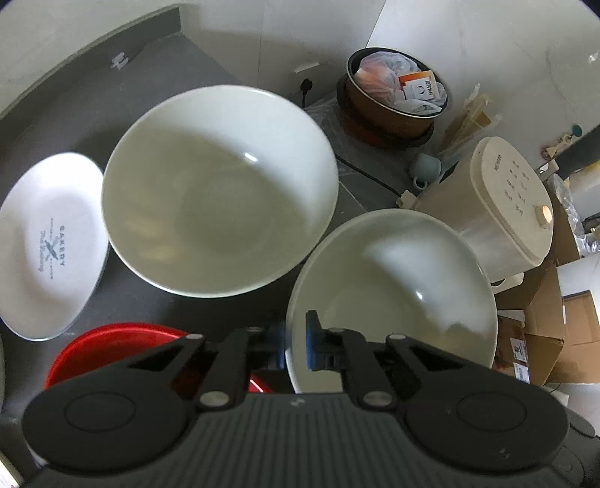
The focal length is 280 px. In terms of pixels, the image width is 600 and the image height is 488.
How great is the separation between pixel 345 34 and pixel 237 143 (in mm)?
608

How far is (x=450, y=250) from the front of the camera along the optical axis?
0.178m

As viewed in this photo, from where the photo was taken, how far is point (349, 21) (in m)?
0.512

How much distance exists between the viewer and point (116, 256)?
0.206 meters

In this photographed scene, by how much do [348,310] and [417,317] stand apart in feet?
0.191

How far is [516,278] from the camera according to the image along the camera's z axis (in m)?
0.419

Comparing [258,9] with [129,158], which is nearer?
[129,158]

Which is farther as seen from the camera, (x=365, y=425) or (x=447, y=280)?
(x=447, y=280)

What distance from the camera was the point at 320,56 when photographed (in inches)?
23.35

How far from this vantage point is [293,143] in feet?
0.629

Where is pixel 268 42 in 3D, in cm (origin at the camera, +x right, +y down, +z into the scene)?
(-5.6, -41.7, 45.1)

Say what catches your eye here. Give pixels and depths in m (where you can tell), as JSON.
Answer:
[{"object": "larger white bowl", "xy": [221, 192], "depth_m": 0.234}, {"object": "cream appliance", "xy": [499, 210], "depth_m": 0.289}, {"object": "brown pot", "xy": [390, 109], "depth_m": 0.458}, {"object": "black cable", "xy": [368, 176]}, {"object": "red bowl", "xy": [113, 349], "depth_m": 0.130}, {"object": "dark counter", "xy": [113, 105], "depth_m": 0.245}]

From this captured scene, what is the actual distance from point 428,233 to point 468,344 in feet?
0.288

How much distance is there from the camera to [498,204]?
0.957 feet

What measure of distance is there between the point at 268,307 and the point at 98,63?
388 mm

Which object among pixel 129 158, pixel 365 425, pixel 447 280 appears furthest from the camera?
pixel 447 280

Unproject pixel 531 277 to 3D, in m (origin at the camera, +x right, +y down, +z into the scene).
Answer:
(0.630, 0.076, 0.542)

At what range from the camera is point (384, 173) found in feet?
1.813
